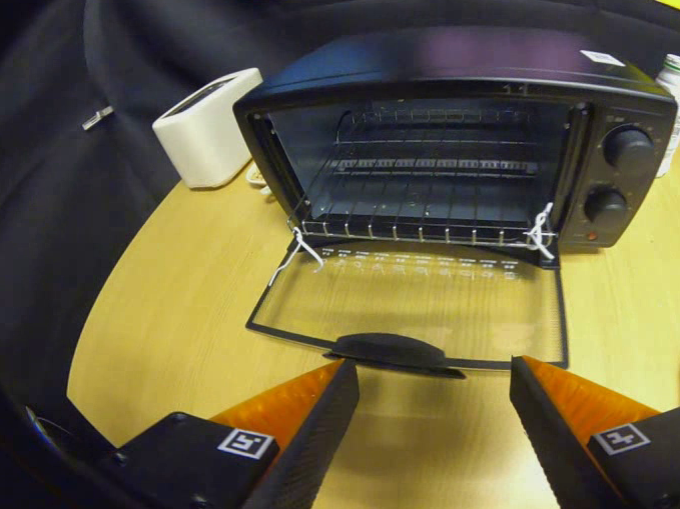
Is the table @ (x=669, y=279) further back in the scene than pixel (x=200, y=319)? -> No.
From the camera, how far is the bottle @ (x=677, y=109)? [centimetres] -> 10.2 centimetres.
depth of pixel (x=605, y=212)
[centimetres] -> 19.1 centimetres.
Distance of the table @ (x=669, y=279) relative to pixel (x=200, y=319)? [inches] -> 20.5 inches.
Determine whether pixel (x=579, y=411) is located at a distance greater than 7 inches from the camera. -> No.
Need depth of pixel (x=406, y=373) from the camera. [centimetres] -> 25.6 centimetres.
